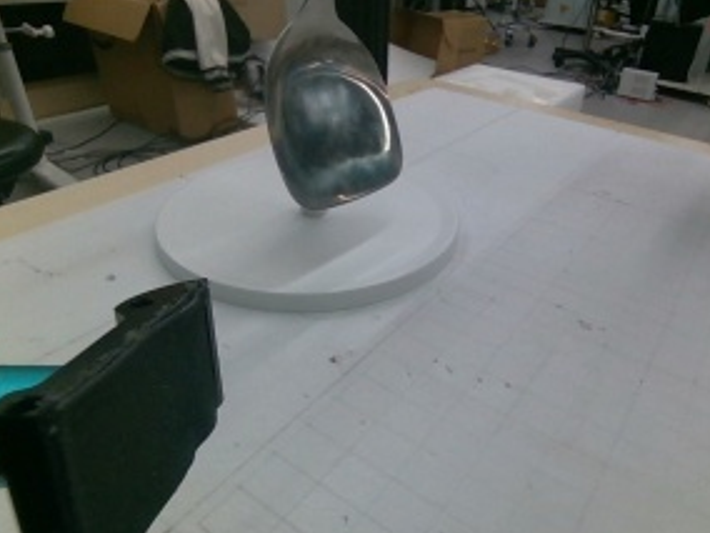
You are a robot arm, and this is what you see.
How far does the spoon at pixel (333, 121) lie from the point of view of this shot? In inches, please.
10.9 in

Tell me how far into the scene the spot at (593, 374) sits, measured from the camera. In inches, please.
10.6 in

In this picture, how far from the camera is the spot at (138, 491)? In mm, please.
69 mm

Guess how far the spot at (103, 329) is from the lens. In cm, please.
30.4 cm

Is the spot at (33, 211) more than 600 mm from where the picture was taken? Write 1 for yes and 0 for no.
0

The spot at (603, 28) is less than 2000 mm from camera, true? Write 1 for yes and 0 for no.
0

